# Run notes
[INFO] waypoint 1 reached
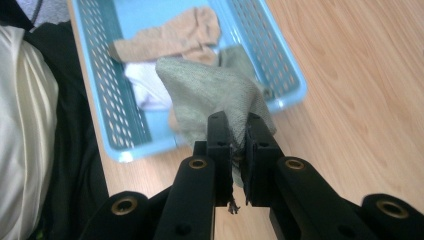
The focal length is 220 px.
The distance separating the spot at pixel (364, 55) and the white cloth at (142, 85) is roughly 331 millimeters.
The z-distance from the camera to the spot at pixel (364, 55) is 328 millimeters.
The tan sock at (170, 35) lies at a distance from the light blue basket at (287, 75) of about 178 millimeters.
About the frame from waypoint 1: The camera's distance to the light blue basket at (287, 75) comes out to 243 millimeters.
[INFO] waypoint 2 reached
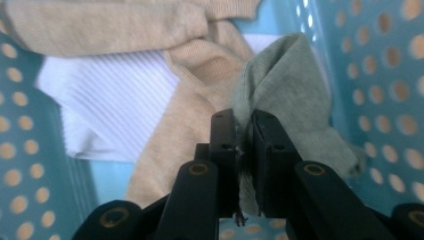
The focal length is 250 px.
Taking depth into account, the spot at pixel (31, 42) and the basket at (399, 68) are 190 millimeters apart.
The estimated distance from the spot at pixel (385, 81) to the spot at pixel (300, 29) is 64 millimeters.
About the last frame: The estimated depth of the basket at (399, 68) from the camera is 101 millimeters.
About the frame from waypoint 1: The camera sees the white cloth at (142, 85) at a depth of 289 millimeters.
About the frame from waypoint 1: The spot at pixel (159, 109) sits 295 millimeters from the camera.
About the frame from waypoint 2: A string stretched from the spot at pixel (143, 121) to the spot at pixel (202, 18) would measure 69 millimeters.
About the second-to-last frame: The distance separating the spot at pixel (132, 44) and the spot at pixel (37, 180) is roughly 216 millimeters.
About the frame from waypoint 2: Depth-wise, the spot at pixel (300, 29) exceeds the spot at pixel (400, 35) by 59 millimeters.
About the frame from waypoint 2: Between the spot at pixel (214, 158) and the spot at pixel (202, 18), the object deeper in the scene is the spot at pixel (202, 18).
